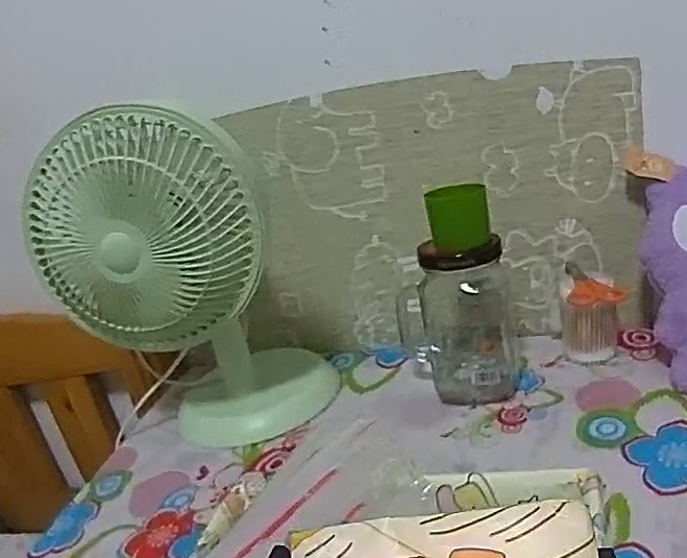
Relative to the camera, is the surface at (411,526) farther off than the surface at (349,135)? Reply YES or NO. NO.
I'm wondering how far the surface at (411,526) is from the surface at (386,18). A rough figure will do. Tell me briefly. Somewhere around 580 millimetres.
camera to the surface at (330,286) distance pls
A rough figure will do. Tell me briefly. Looks like 704 millimetres.
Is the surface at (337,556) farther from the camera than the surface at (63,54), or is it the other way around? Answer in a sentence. It would be the surface at (63,54).
